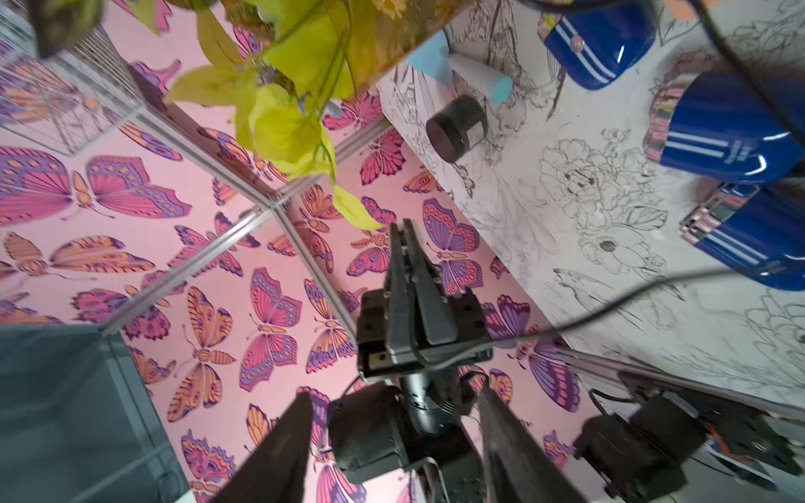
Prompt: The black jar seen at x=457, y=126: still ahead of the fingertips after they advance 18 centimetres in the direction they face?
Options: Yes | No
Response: Yes

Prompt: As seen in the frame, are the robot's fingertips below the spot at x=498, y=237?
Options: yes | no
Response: yes

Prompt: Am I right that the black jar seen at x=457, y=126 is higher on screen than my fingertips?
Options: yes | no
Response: yes

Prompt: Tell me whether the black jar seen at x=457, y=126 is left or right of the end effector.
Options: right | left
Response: right

